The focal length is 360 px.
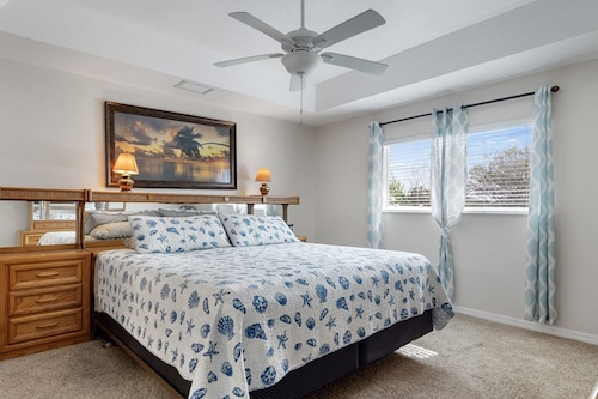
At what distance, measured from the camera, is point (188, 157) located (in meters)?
4.14

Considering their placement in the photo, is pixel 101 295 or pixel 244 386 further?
pixel 101 295

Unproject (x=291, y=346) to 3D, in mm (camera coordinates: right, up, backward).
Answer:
(-41, -736, -1785)

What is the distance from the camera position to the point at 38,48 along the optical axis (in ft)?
9.22

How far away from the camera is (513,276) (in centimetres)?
358

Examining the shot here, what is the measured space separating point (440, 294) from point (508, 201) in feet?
4.92

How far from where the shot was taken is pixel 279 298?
1767mm

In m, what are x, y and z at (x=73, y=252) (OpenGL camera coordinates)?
(-1.86, -0.44, -2.90)

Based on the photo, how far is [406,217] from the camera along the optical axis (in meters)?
4.49

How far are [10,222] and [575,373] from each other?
4.37 m

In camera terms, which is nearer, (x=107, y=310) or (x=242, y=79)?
(x=107, y=310)

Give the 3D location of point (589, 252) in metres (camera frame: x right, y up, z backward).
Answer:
(2.48, -0.45, -3.18)

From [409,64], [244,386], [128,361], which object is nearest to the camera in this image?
[244,386]

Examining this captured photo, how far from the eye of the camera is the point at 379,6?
2911 millimetres

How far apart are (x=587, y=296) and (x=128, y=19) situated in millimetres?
4582

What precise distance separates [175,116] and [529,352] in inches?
157

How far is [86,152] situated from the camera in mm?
3440

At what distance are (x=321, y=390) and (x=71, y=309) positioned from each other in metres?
2.06

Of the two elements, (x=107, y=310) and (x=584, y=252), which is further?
(x=584, y=252)

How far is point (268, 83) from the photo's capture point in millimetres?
4277

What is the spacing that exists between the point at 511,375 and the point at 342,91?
3.30m

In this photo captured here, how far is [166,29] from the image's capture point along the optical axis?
3241mm

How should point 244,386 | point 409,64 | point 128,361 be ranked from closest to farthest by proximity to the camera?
1. point 244,386
2. point 128,361
3. point 409,64
